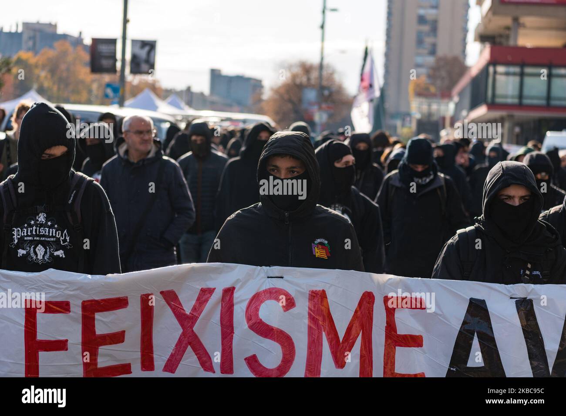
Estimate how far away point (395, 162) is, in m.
9.781
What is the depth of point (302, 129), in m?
9.570
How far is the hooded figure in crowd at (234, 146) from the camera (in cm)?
1406.2
